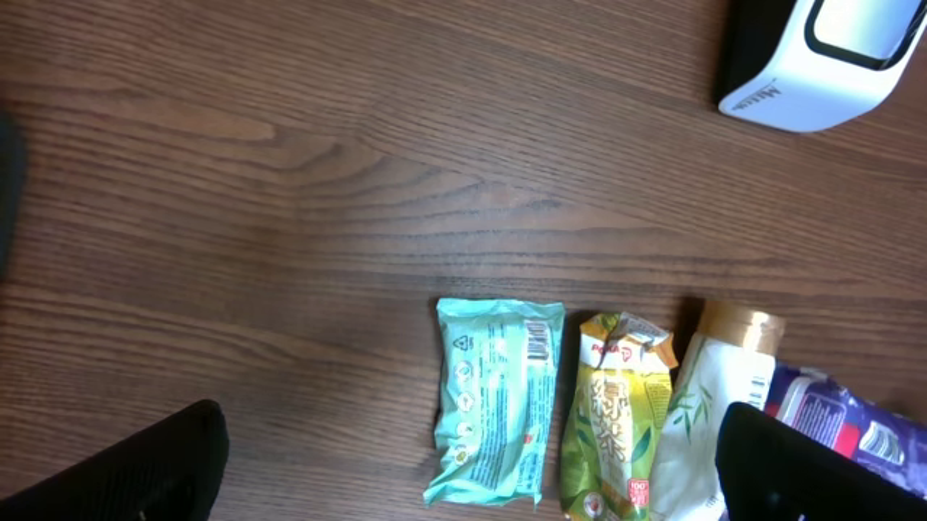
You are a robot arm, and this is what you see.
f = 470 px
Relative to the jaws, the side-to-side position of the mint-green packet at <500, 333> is 21 millimetres to the right.
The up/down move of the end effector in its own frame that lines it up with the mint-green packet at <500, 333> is 94 millimetres down.
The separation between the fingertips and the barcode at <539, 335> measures 205 millimetres.
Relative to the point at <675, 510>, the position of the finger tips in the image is higher.
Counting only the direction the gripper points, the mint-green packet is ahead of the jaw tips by 170 millimetres.
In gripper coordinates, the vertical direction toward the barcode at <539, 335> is down.
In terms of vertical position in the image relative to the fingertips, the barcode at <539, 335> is further up.
